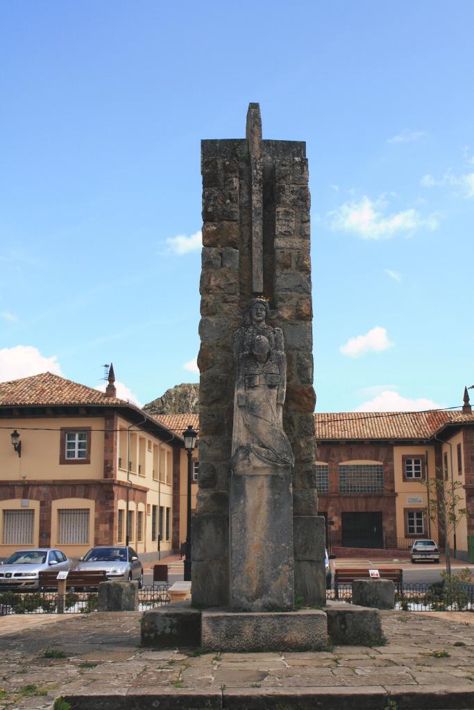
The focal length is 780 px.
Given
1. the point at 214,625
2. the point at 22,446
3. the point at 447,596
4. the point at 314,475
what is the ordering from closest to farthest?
the point at 214,625 → the point at 314,475 → the point at 447,596 → the point at 22,446

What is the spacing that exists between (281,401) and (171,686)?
3259mm

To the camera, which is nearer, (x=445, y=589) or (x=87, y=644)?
(x=87, y=644)

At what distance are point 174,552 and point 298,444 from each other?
40.4 meters

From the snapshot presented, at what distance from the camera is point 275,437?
314 inches

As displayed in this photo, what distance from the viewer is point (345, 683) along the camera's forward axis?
5.84 metres

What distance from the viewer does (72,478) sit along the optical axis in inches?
1305

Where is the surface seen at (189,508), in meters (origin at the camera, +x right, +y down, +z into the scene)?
(-1.30, 4.16, 21.16)

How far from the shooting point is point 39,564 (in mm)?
21969

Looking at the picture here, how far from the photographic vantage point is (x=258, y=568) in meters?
7.66

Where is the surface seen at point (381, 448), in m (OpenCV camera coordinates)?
(8.82, 5.74, 47.72)

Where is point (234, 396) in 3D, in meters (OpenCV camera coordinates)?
(-0.02, 0.43, 8.19)

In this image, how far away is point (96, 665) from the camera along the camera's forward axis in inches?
267

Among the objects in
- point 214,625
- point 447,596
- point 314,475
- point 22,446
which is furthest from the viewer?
point 22,446

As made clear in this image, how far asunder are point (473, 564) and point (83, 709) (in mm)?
33820

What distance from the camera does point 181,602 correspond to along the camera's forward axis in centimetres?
880

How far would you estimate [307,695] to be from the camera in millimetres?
5527

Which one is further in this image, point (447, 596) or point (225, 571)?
point (447, 596)

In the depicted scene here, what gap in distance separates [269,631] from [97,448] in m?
27.0

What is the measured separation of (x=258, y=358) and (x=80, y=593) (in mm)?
12153

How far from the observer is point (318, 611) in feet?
24.3

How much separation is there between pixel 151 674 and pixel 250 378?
3127mm

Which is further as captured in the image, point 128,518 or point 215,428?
point 128,518
